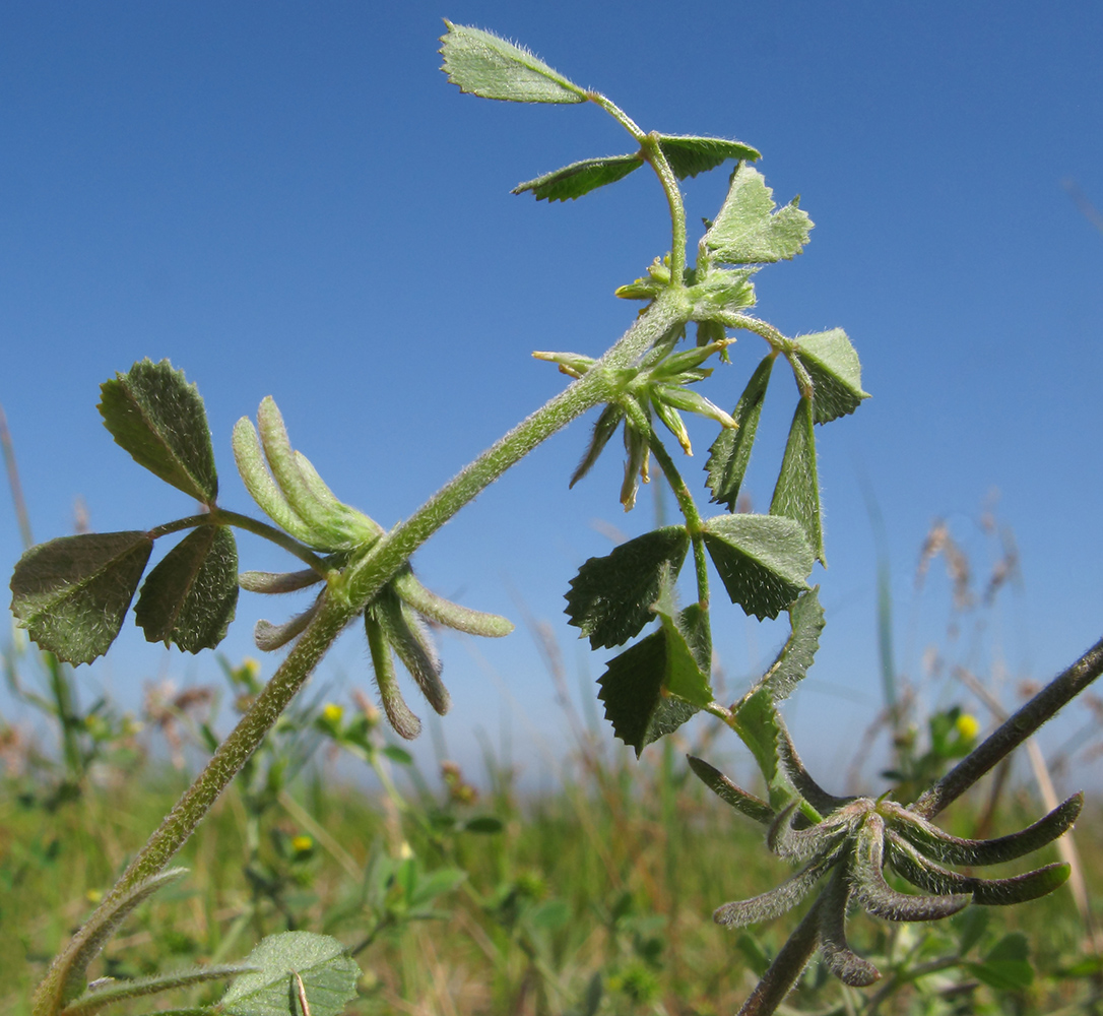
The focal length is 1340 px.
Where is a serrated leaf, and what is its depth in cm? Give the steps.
Location: (800, 480)
Edge pixels: (796, 405), (825, 566)
Size in pixels = sqrt((825 - 796)^2 + (566 - 405)^2) = 164 px
Actual size: about 1.0 cm
Distance from the camera = focal length * actual size / size in pixels = 1340 * 1.0 / 164 = 8.2 cm
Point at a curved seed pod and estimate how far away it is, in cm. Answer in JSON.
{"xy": [982, 848], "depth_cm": 6.5}
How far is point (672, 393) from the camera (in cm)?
7.4
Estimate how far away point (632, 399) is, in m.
0.07
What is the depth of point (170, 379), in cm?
7.5
